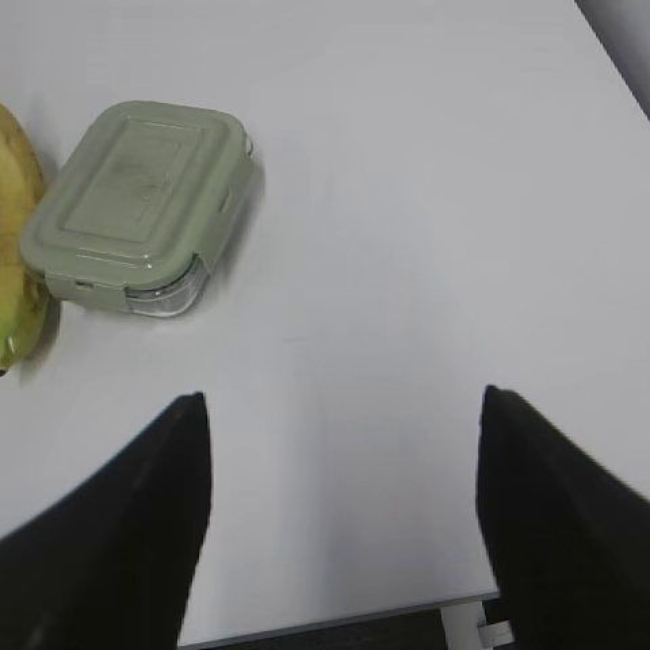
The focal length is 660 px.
Is the banana seen at [11, 308] positioned less than 60 cm from the arm's fingertips?
(a) Yes (b) No
a
